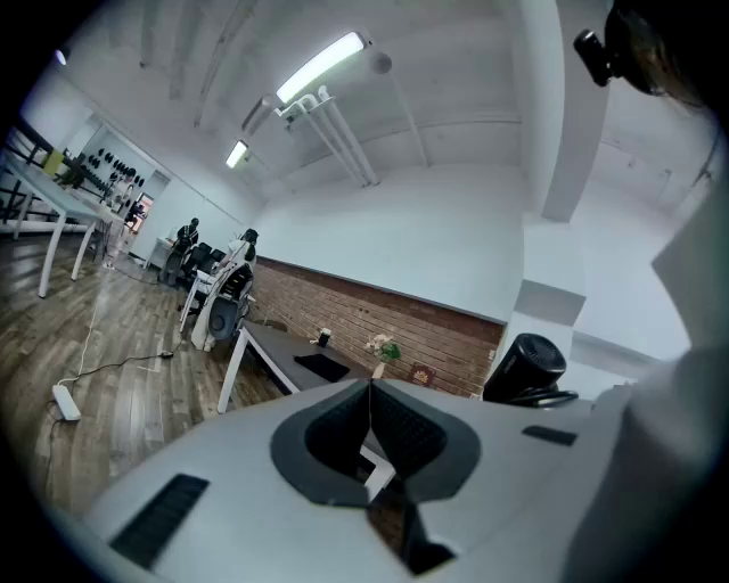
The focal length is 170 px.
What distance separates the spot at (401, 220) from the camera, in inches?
Roughly 63.9 inches from the viewpoint.

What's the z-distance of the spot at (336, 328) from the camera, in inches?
65.3 inches or so.

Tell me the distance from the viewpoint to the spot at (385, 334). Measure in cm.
Somewhere near 140.2 centimetres.

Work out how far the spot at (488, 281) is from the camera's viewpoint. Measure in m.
Maybe 1.038 metres.

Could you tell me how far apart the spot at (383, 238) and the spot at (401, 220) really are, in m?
0.266 metres

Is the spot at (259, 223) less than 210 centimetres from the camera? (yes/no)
No

